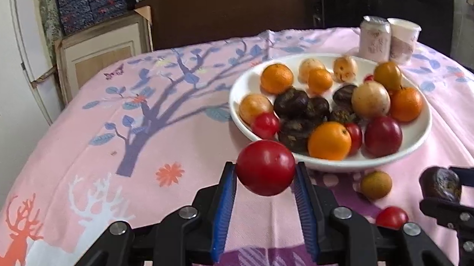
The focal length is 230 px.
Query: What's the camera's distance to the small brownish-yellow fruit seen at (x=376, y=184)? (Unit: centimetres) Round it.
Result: Close to 18 centimetres.
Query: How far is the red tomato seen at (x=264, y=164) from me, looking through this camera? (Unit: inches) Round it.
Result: The depth is 4 inches.
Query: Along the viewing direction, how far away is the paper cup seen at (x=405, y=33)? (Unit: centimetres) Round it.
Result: About 38 centimetres from the camera.
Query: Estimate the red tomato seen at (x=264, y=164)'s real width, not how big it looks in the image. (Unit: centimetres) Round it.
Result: That'd be about 3 centimetres.
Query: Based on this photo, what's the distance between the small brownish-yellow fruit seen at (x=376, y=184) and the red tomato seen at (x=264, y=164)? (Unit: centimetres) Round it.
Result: Looks like 12 centimetres.
